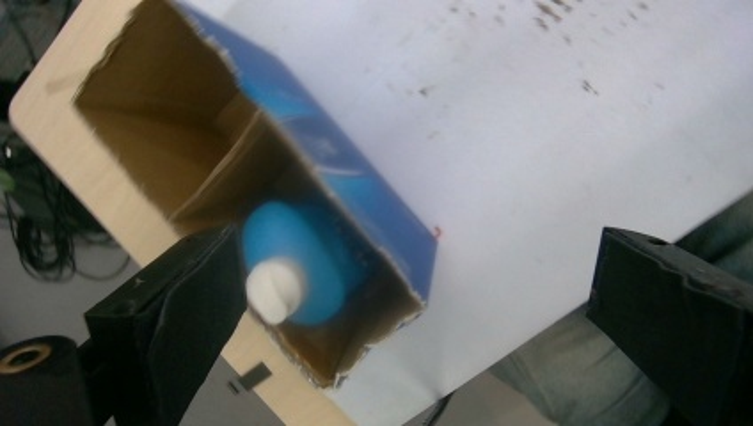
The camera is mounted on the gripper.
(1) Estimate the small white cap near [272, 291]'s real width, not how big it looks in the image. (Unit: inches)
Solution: It's about 1.2 in across.
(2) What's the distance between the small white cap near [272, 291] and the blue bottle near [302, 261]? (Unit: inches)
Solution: I get 1.1 in.
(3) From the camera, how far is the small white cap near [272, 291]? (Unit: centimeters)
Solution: Somewhere near 20.1 cm.
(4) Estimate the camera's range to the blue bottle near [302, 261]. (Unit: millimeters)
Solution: It's 223 mm away.
